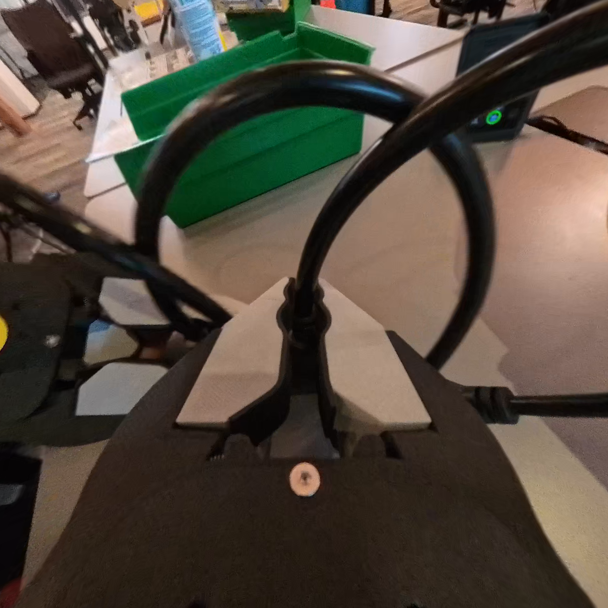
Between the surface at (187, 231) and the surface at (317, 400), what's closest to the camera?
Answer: the surface at (317, 400)
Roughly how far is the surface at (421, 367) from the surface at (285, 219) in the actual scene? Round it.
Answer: 0.26 meters
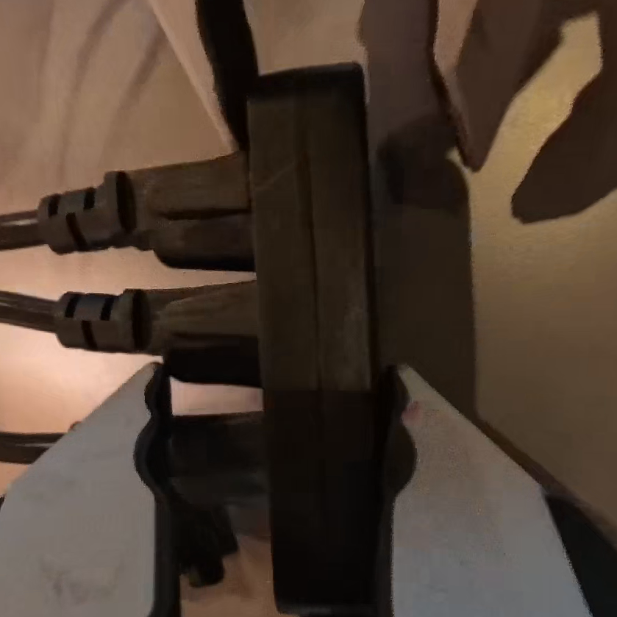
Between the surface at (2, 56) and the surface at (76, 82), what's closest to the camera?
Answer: the surface at (76, 82)
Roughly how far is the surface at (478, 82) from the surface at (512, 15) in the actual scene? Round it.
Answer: 0.01 meters
